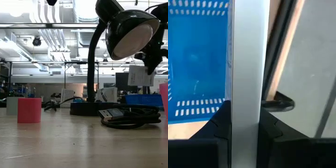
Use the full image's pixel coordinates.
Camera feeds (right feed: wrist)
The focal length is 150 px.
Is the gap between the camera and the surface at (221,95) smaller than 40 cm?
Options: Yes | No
Yes

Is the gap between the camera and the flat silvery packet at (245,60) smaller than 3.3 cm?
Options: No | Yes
No

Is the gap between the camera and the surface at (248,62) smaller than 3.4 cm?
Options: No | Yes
No

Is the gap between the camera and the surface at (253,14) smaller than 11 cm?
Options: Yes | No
Yes

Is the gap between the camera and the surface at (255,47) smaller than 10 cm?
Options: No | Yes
Yes

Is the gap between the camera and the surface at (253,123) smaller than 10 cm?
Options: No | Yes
Yes

